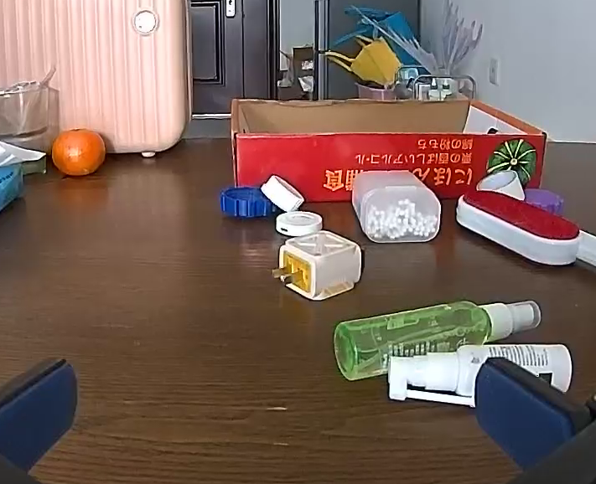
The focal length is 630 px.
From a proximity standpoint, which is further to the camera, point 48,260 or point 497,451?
point 48,260

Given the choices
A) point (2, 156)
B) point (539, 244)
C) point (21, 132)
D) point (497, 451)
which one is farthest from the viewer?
point (21, 132)

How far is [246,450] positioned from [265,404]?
3.9 centimetres

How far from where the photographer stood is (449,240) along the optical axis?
53.0 centimetres

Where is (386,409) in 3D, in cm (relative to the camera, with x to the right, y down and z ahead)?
(4.6, 8.7, 31.4)

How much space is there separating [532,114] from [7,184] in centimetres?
161.7

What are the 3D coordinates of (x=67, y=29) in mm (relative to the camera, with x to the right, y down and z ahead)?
(-288, -264, 715)

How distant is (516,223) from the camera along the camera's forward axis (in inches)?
19.58

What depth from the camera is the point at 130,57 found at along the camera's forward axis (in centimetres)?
73.8

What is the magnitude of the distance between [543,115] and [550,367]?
1592mm

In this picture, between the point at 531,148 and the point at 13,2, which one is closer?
the point at 531,148

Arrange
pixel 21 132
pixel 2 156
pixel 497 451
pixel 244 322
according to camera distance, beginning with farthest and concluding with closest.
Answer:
pixel 21 132 → pixel 2 156 → pixel 244 322 → pixel 497 451

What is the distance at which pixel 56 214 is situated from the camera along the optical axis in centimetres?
58.6

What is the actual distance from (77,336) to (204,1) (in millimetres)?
4845

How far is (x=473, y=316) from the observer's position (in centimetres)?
35.1

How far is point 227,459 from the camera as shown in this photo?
277 millimetres

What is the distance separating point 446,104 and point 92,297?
582 mm

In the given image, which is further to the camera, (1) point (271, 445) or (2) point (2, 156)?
(2) point (2, 156)

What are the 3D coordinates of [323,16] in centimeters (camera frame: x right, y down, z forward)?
(14.4, -120.6, 321.1)

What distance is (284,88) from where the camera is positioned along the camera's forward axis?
15.738ft

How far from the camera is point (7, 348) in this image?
35.7cm

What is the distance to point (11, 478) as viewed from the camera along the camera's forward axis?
7.1 centimetres

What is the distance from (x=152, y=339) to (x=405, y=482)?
7.24 inches
